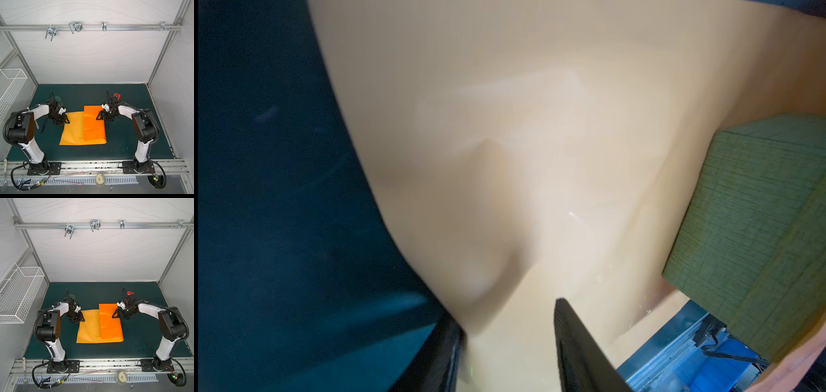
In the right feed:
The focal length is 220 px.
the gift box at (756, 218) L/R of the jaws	Right
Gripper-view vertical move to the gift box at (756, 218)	Up
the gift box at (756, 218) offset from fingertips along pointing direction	47 millimeters
